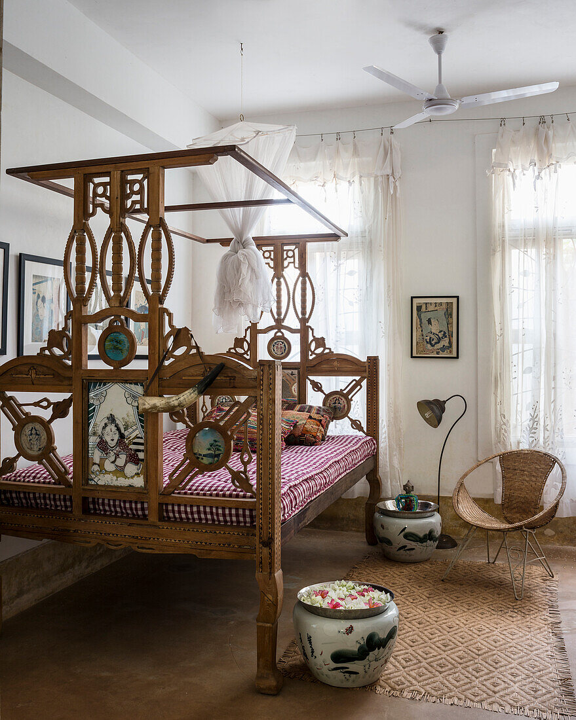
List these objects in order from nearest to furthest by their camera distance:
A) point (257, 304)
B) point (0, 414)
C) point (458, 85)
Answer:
point (0, 414) → point (257, 304) → point (458, 85)

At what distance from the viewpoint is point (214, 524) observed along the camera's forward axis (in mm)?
2979

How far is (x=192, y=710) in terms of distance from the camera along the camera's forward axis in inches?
105

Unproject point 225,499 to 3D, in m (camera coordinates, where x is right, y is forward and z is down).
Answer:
(-0.29, 2.95, 0.64)

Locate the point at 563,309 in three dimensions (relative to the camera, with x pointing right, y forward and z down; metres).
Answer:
(2.24, 5.21, -0.41)

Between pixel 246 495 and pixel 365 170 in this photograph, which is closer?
pixel 246 495

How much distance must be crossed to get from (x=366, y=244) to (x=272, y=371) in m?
3.08

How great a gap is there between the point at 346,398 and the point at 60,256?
2.55 meters

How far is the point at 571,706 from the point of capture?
8.89ft

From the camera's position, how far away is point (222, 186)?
13.9 feet

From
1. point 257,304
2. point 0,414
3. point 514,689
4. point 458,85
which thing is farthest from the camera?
point 458,85

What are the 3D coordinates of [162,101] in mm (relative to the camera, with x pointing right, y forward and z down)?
(-1011, 5160, -2082)

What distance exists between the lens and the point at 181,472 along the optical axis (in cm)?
296

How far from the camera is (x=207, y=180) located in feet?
13.9

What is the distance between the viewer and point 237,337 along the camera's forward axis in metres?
5.87

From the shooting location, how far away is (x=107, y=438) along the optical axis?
3121mm

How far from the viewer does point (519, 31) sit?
14.4 feet

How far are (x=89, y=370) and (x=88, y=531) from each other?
80 cm

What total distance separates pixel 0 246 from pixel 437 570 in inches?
140

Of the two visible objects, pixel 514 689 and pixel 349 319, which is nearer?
pixel 514 689

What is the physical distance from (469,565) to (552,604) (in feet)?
2.59

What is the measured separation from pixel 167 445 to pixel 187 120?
2.87m

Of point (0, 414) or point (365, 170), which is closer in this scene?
point (0, 414)
